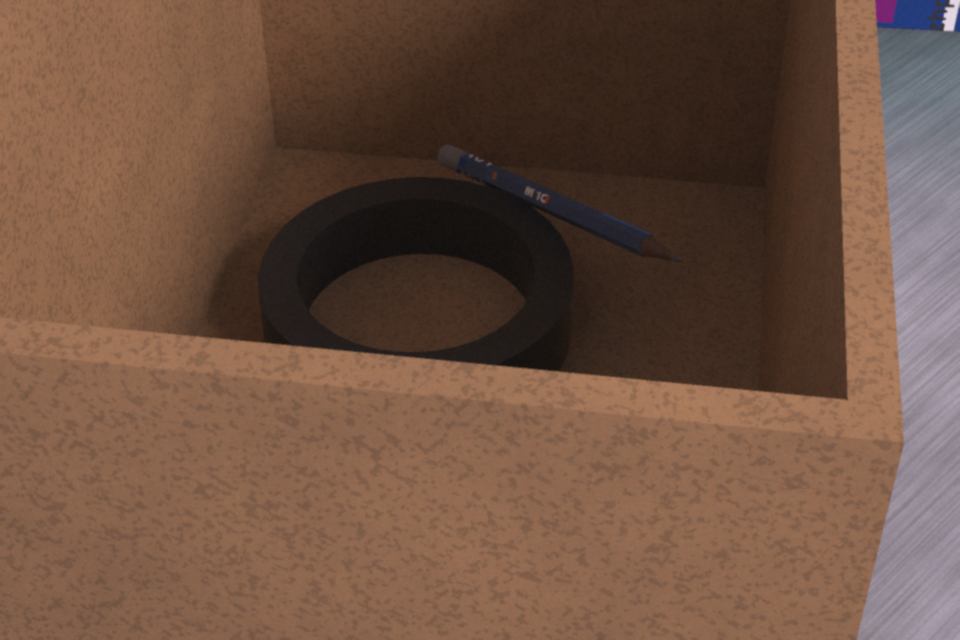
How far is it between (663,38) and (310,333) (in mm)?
163

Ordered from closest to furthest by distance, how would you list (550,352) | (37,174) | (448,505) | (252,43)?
(448,505)
(37,174)
(550,352)
(252,43)

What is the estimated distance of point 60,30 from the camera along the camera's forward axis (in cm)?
39.0

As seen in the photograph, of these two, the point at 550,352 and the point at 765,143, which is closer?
the point at 550,352

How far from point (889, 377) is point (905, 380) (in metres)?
0.253

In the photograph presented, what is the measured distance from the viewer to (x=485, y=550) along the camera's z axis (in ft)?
0.955

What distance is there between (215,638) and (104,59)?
0.561 feet

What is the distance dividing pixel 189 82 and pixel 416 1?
0.098m

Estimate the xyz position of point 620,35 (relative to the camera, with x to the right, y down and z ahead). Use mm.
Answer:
(48, -98, 552)

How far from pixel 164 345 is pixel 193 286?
245mm

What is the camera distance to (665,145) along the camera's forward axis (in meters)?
0.579

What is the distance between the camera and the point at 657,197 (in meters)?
0.581

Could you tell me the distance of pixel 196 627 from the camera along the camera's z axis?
32.0 cm

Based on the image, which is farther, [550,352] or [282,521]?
[550,352]

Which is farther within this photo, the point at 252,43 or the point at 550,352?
the point at 252,43

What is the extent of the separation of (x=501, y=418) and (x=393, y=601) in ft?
0.184

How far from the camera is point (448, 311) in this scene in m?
0.536

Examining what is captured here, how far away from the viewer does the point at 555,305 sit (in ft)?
1.644

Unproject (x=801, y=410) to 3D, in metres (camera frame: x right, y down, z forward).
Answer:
(0.053, 0.015, 0.264)

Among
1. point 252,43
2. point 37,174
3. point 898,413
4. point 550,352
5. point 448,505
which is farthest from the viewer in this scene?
point 252,43

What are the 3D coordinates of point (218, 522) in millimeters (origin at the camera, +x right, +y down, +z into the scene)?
(-48, 37, 297)

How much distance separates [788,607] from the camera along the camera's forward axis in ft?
0.949

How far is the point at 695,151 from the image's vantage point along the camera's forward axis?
57.9cm
